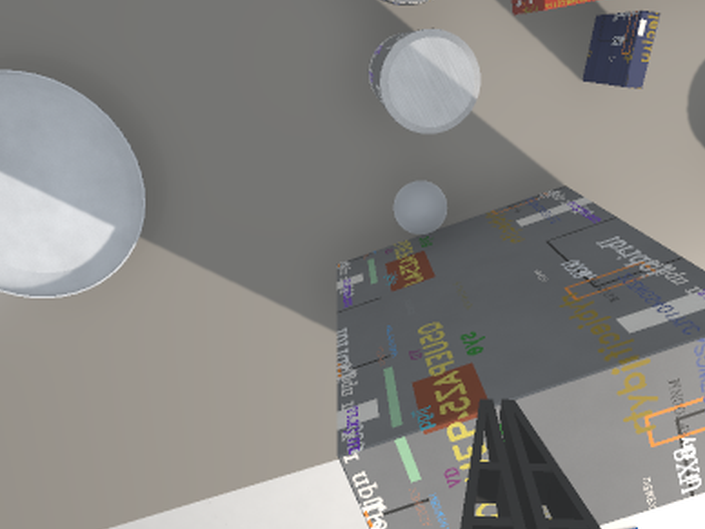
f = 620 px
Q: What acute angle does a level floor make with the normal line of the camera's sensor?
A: 70 deg
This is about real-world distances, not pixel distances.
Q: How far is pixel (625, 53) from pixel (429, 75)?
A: 6.0 inches
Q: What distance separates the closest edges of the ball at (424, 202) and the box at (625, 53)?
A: 5.1 inches
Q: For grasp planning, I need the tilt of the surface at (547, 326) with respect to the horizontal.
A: 90 deg
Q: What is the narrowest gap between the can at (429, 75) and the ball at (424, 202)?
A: 2.0 inches
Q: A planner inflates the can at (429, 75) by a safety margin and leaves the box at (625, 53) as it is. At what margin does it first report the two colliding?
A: 4.1 inches
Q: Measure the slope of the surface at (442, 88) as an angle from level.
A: 0 deg
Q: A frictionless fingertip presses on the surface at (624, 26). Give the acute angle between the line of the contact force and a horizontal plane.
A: 0 deg
